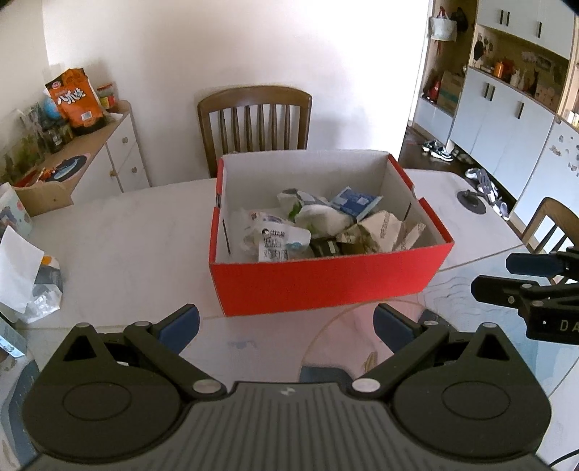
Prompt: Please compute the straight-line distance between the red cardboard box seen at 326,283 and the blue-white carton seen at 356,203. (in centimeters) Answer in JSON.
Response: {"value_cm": 13.7}

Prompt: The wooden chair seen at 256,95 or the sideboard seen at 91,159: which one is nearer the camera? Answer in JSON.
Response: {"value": "sideboard"}

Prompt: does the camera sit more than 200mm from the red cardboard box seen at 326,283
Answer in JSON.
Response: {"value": true}

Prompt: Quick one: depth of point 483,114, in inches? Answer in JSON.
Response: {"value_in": 66.8}

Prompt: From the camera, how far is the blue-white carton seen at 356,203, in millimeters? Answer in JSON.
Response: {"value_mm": 366}

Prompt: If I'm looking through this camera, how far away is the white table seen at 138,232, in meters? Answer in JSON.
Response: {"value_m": 0.419}

